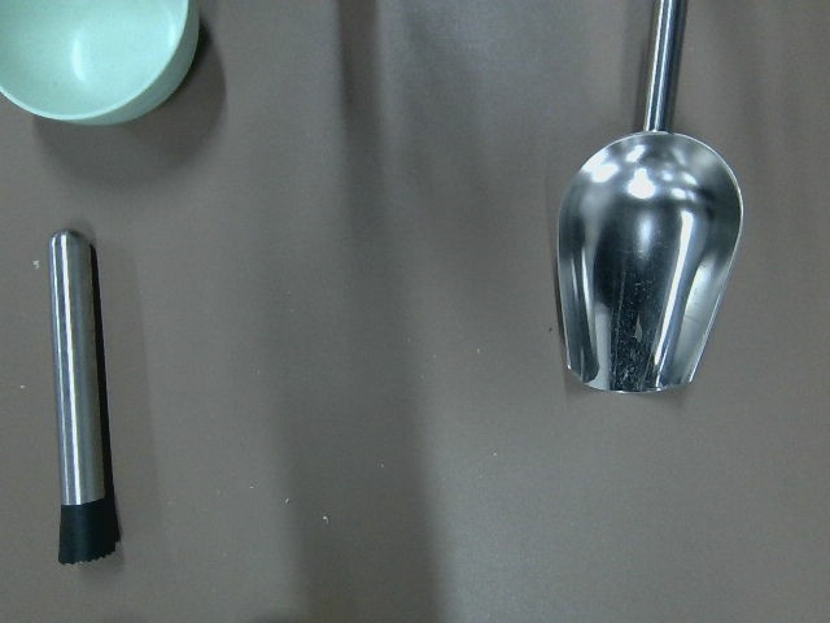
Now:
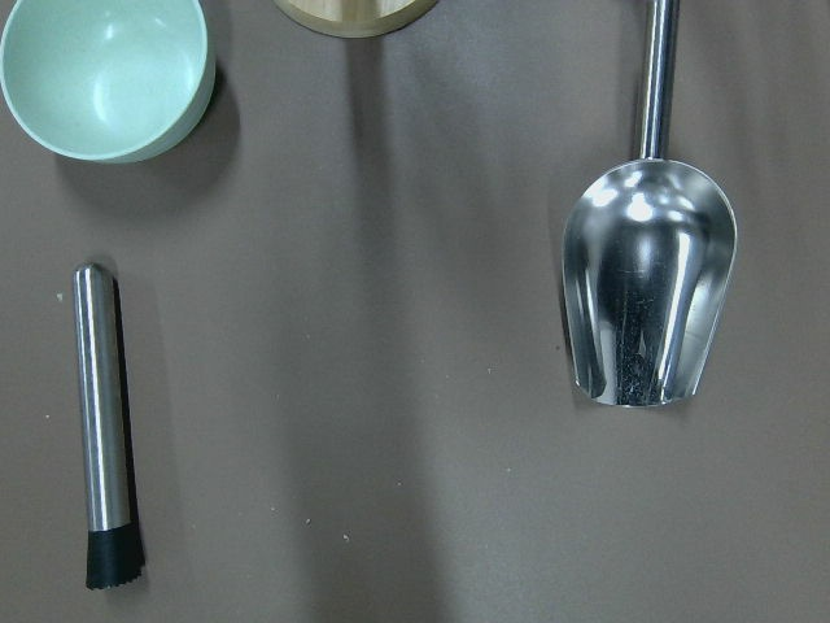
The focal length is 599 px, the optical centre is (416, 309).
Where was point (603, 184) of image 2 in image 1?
[603, 158]
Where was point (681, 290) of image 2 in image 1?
[682, 271]
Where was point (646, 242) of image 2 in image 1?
[647, 220]
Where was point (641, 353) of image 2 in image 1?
[637, 337]
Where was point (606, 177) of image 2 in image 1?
[606, 150]
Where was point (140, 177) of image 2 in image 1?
[121, 140]
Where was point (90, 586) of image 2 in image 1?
[61, 561]
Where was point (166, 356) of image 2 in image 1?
[145, 327]
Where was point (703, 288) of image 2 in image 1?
[705, 270]
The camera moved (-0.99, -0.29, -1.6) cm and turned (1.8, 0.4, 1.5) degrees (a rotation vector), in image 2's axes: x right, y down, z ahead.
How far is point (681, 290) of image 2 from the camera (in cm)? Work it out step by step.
In image 1: (682, 271)
Lens distortion: small
Corrected for the turn = (682, 271) rotated by (-1.8, -0.4, -1.5) degrees = (676, 283)
Parallax in y = 283 − 290 = -7 px, too small to triangulate
Depth ≈ 34.5 cm
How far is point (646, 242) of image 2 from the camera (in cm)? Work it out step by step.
In image 1: (647, 220)
Lens distortion: small
Corrected for the turn = (647, 220) rotated by (-1.8, -0.4, -1.5) degrees = (639, 233)
Parallax in y = 233 − 242 = -9 px, too small to triangulate
Depth ≈ 34.7 cm
